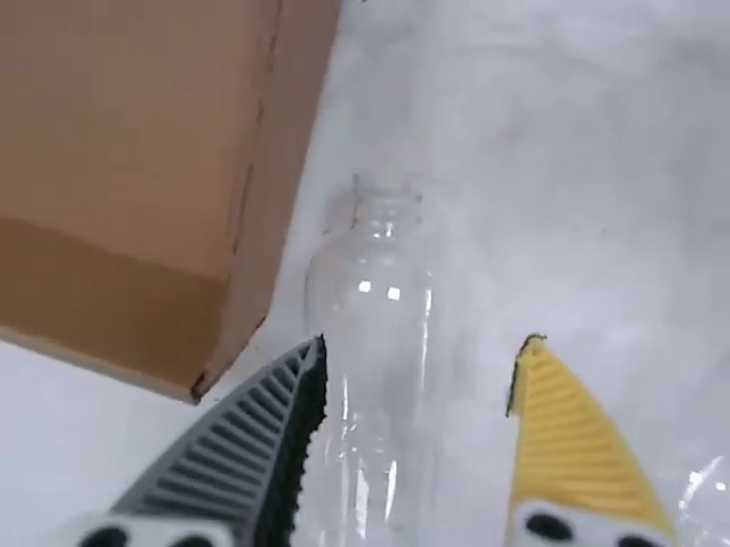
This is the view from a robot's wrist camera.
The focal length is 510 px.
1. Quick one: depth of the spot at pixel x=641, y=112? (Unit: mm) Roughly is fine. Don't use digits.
One hundred thirty-nine millimetres
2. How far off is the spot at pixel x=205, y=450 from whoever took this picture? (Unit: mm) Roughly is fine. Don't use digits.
Ninety-one millimetres
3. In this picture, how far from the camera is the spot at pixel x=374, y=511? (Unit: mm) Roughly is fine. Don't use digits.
One hundred eighty-nine millimetres
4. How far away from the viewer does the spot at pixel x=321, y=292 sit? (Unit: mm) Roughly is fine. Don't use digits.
One hundred sixty-seven millimetres
